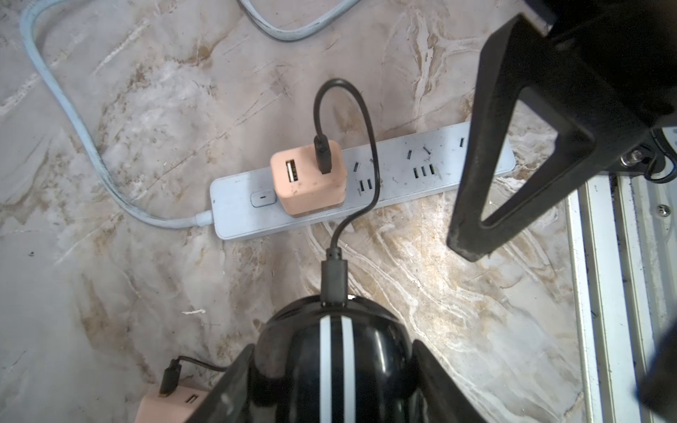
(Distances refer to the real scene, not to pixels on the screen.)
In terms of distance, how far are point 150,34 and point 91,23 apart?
0.055 m

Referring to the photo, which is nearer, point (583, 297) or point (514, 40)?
point (514, 40)

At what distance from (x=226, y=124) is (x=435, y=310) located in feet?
0.756

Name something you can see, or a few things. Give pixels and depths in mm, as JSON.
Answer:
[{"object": "pale blue power strip", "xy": [402, 175], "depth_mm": 176}, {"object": "pink charger", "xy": [310, 182], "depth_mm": 127}, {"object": "electric shaver", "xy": [331, 351], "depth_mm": 68}]

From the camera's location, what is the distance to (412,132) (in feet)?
0.700

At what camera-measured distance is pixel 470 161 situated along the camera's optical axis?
91 mm

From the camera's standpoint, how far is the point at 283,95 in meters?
0.215

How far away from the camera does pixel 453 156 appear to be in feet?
0.589

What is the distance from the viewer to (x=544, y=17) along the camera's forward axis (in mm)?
91

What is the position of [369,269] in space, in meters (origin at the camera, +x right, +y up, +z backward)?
(0.028, -0.038, -0.193)

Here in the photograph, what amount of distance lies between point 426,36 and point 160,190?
0.907ft

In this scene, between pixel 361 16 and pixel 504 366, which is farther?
pixel 361 16

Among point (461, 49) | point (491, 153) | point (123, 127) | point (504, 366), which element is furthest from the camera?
point (461, 49)

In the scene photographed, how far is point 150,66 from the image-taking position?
0.216m

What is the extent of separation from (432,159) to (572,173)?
0.303ft

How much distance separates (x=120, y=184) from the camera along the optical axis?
20.0 centimetres

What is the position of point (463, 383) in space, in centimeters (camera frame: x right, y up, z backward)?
(10.0, -11.8, -18.3)

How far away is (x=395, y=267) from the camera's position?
0.637 ft
